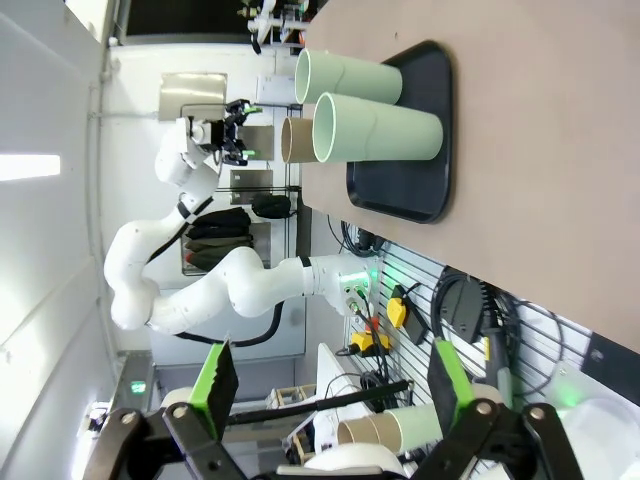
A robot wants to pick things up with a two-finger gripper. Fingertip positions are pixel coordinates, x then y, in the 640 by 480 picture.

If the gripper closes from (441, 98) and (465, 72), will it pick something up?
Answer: No

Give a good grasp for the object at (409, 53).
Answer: [[423, 33], [423, 67]]

